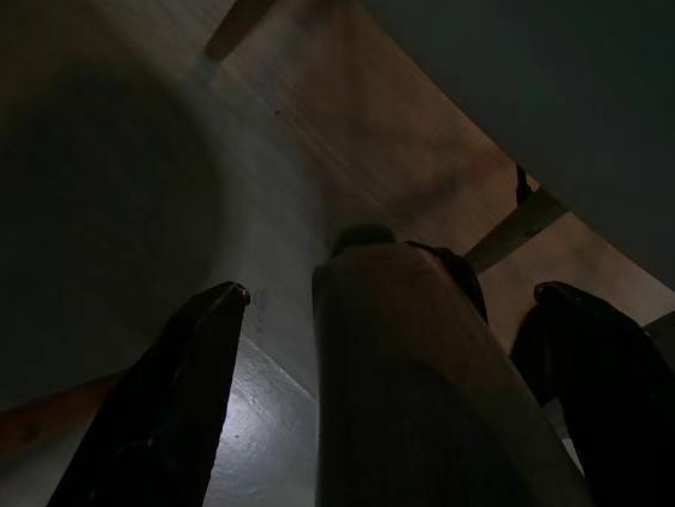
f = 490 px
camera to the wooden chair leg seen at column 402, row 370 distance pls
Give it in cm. Looks like 12.3 cm.
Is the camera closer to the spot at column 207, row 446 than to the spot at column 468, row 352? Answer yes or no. Yes.
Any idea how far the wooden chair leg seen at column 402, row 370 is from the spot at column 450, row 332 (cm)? Roughly 2.0 cm in a straight line.
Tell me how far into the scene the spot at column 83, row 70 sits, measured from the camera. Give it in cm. I'd say 50.4 cm.
